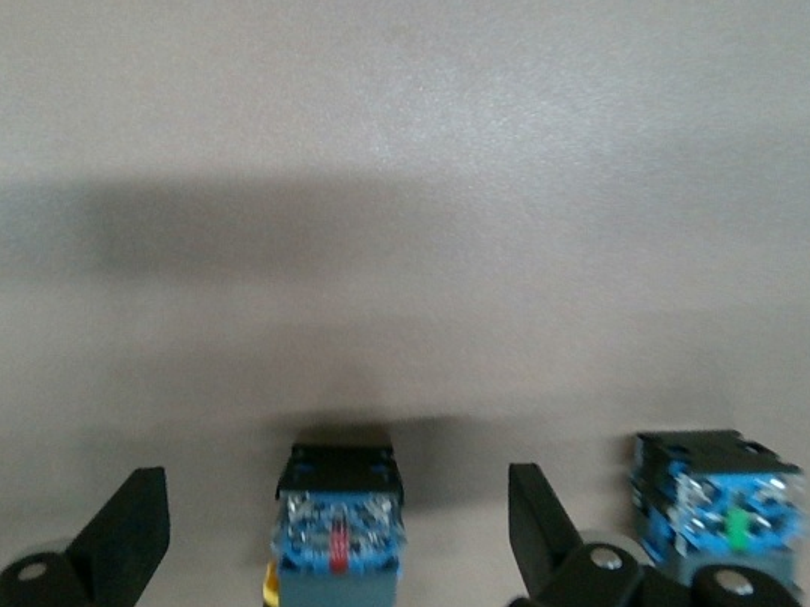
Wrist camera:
I'm aiming for the screw at pixel (731, 580): left or right from here? right
